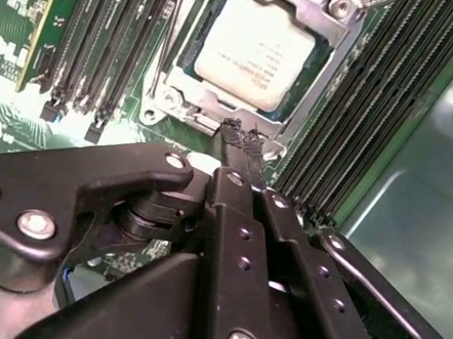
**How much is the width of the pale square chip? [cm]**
roughly 4.3 cm

